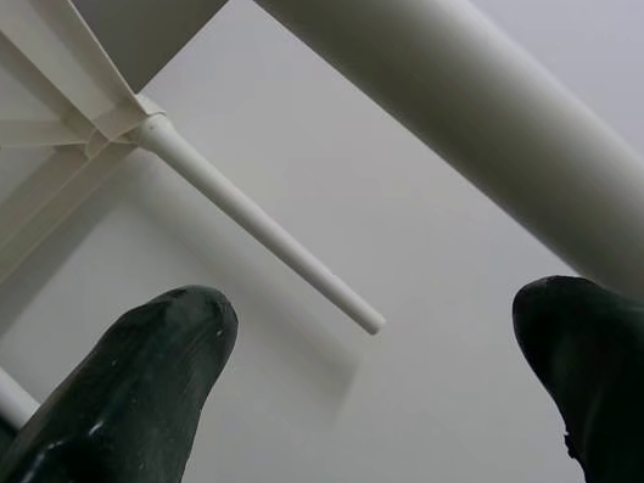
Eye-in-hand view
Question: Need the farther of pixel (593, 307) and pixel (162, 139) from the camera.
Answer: Probably pixel (162, 139).

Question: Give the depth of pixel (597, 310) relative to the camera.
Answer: Close to 7.6 centimeters.

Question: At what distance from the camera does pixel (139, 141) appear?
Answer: I'd say 61.0 centimeters.

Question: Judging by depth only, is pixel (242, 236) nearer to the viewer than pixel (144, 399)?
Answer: nope

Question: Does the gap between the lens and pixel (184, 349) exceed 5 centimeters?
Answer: yep

